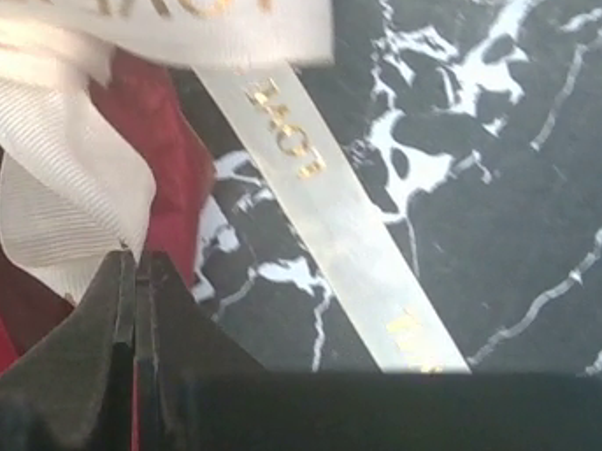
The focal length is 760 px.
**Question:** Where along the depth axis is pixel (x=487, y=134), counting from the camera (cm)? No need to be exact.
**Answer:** 24 cm

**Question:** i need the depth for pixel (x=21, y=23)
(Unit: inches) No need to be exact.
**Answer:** 5 in

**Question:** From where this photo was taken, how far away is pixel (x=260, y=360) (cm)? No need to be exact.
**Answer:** 27 cm

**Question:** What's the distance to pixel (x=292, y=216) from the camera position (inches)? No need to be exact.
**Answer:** 10 in

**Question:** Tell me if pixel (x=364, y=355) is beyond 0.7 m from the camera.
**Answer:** no

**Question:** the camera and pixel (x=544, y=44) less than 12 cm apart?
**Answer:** no

